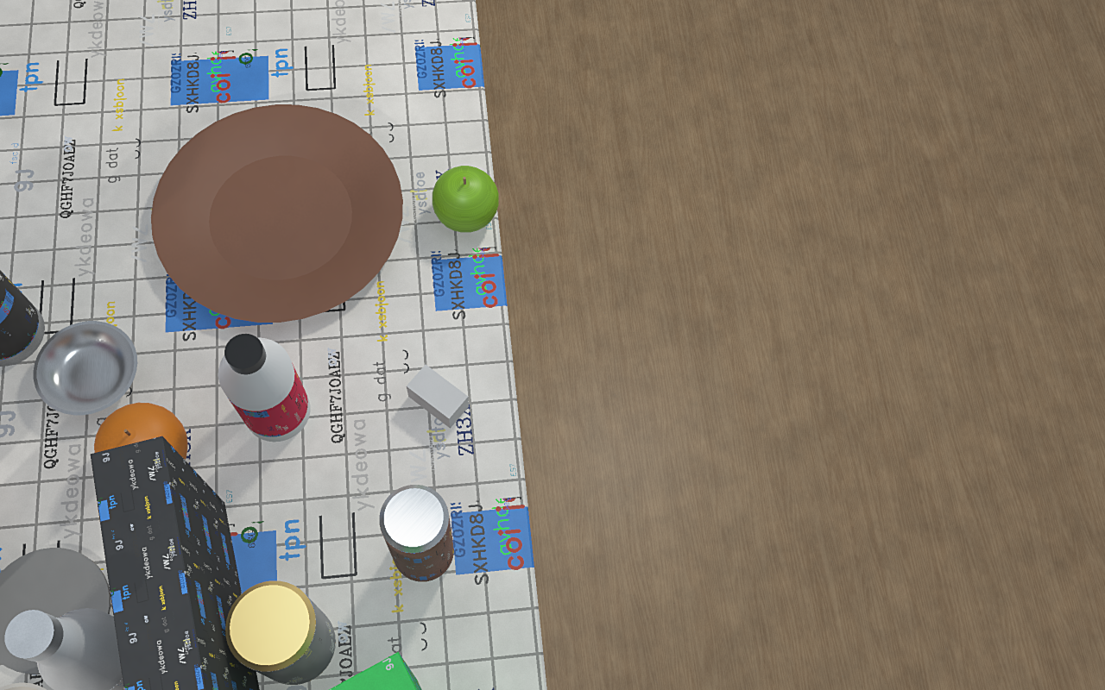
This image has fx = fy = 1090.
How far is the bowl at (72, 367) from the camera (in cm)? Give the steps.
Real size ~ 8.9 cm
Edges: (34, 367), (136, 367)
Apparent size = 136 - 34 = 102 px
Distance from the camera = focal length * real size / apparent size = 1090 * 8.9 / 102 = 95.1 cm
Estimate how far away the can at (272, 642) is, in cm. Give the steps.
Real size ~ 6.4 cm
Edges: (248, 667), (312, 602)
Apparent size = sqrt((312 - 248)**2 + (667 - 602)**2) = 91 px
Distance from the camera = focal length * real size / apparent size = 1090 * 6.4 / 91 = 76.7 cm
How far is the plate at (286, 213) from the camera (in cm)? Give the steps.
Real size ~ 23.8 cm
Edges: (151, 213), (401, 213)
Apparent size = 401 - 151 = 250 px
Distance from the camera = focal length * real size / apparent size = 1090 * 23.8 / 250 = 103.8 cm
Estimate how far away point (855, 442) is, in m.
1.99
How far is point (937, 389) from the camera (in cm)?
204.0
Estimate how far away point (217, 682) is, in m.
0.75
